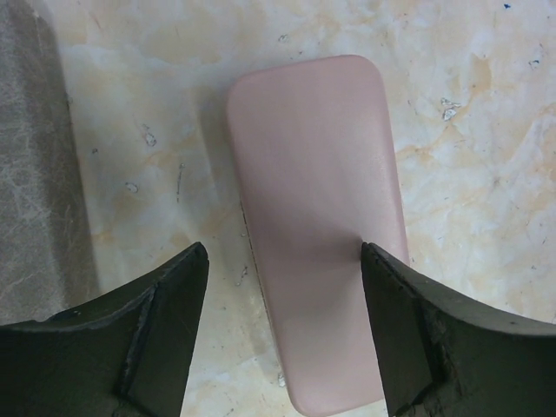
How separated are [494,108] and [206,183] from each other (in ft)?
0.530

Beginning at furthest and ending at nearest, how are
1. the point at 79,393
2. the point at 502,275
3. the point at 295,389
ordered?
the point at 502,275 > the point at 295,389 > the point at 79,393

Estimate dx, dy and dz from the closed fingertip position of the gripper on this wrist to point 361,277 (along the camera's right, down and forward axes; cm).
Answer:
(3.5, 1.2, 0.5)

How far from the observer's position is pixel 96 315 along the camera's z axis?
0.074 metres

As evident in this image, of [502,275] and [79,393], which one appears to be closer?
[79,393]

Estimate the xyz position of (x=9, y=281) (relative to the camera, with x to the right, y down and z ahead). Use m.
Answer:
(-0.102, 0.027, 0.125)

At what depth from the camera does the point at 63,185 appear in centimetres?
13.8

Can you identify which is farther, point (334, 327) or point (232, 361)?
point (232, 361)

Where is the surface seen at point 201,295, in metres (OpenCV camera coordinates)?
(-0.033, 0.035, 0.137)

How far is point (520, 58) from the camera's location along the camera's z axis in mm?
184

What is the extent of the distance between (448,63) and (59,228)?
19.9 centimetres

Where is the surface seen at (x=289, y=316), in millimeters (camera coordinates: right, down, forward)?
(3, 48, 151)

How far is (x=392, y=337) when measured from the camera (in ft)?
0.347

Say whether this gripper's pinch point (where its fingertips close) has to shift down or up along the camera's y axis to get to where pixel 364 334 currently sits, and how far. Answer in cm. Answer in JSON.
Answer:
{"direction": "down", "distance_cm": 3.9}

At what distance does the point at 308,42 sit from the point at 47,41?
11.3cm

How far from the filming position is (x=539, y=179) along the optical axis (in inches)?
7.74

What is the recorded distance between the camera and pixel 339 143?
0.142 meters

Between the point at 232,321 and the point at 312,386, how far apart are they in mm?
51

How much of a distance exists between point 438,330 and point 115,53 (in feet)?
0.540

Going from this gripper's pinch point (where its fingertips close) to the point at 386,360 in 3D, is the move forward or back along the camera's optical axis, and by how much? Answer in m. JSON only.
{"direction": "back", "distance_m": 0.037}

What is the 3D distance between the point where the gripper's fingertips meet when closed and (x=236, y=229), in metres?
0.034

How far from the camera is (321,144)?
0.462 ft

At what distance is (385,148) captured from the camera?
0.480 ft

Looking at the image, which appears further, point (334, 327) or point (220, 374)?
point (220, 374)

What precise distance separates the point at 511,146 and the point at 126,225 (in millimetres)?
211

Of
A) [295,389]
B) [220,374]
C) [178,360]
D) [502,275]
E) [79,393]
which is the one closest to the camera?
[79,393]

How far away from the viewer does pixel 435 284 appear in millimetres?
98
